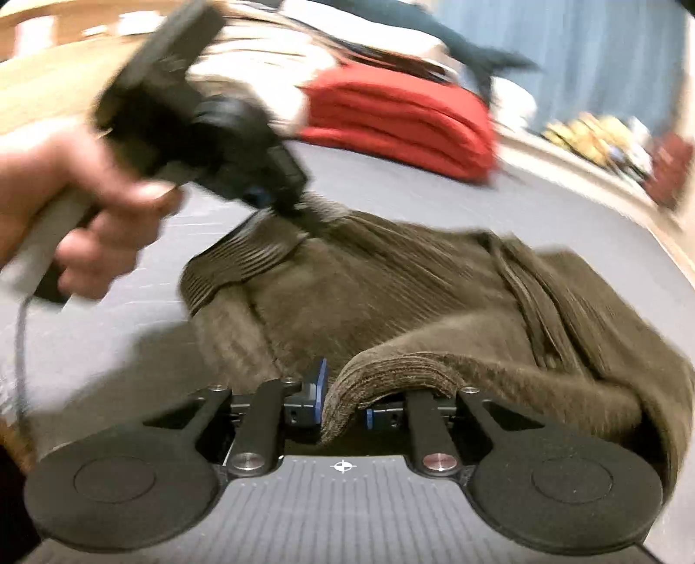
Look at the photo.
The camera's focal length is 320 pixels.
camera-nearest of the point at (604, 140) and the point at (151, 300): the point at (151, 300)
the point at (302, 30) z distance from camera: 81.6 cm
the point at (536, 211) distance from lens: 74.5 cm
the point at (394, 134) distance to camera: 83.8 cm
distance from camera to the point at (307, 49): 83.4 cm
the point at (381, 75) / the point at (151, 300) distance: 83.2 cm
the point at (381, 75) depth from viewpoint: 77.2 cm
